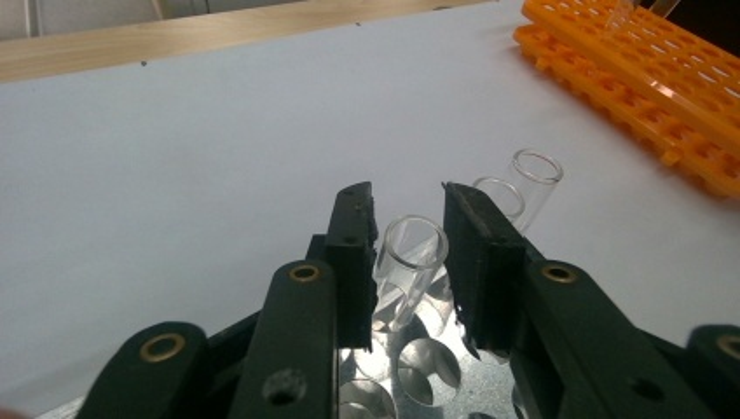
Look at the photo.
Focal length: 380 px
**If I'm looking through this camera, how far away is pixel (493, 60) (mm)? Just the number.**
373

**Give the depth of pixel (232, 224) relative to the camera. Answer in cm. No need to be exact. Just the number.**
22

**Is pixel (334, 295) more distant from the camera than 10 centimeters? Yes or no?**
no

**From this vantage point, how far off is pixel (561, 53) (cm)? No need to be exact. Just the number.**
35

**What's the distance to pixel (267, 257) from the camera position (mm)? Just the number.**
208

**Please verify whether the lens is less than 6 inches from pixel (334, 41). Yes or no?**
no

